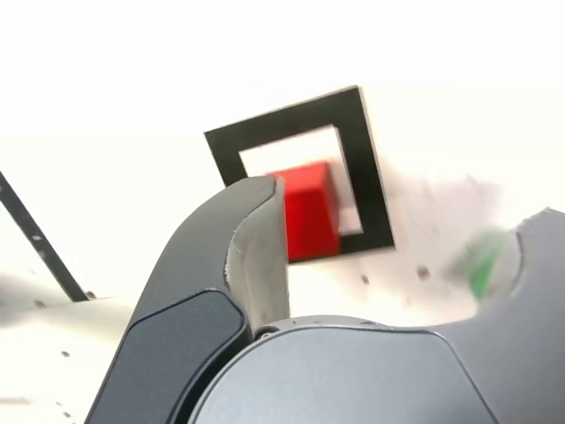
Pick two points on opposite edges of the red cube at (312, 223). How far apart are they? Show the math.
True size ~ 5.5 cm
Endpoints: (301, 166), (319, 257)
Size in the image = sqrt((319 - 301)**2 + (257 - 166)**2) = 93 px
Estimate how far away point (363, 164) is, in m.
0.205
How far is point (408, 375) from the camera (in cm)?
5.2
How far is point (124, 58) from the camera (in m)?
0.204
